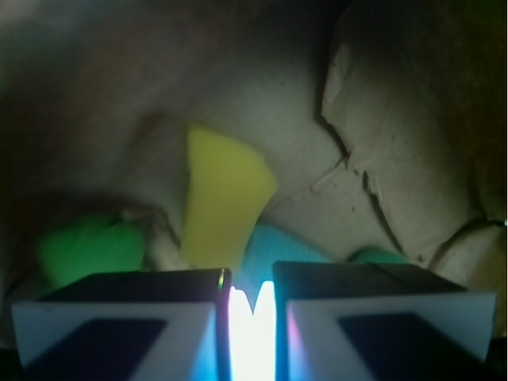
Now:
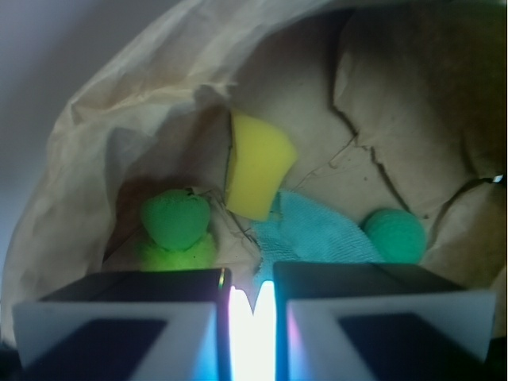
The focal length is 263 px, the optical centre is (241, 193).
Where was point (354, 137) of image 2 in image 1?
[344, 158]
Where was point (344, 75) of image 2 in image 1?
[338, 76]
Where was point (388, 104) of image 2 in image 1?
[389, 120]
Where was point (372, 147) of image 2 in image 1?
[365, 171]
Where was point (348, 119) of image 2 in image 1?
[338, 134]
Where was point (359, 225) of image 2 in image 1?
hidden
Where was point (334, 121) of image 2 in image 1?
[321, 135]
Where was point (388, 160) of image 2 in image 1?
[383, 190]
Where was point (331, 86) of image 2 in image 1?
[320, 89]
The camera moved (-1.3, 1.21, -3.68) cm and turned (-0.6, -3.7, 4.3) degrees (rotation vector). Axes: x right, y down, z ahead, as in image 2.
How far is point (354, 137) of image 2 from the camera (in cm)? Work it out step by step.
Match in image 1: (344, 158)
Lens distortion: small
Corrected for the turn = (344, 158) rotated by (0.6, 3.7, -4.3) degrees = (361, 146)
Disparity in y = 146 − 137 = 9 px, too small to triangulate
Depth by eye ≈ 16.1 cm
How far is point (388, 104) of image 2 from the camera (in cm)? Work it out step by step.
Match in image 1: (389, 120)
Lens distortion: too large to triangulate
Depth by eye ≈ 15.5 cm
